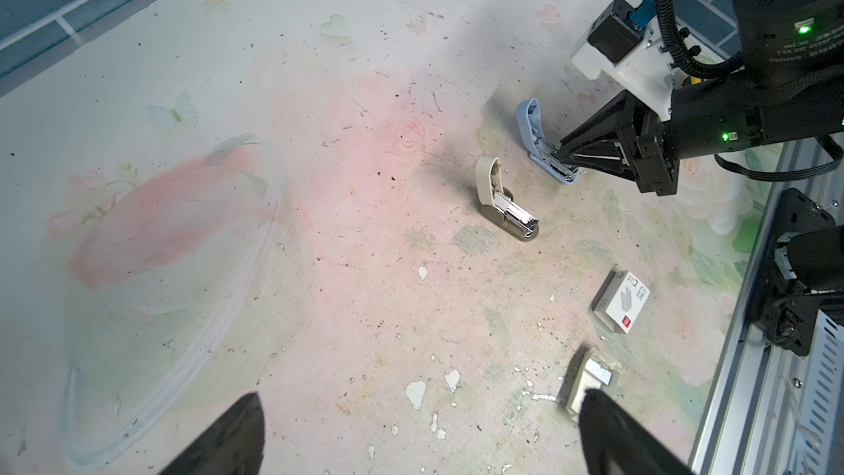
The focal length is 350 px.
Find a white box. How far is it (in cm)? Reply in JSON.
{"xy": [626, 294], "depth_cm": 35.5}
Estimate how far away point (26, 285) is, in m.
0.28
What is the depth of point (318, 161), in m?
0.36
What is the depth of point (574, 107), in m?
0.44
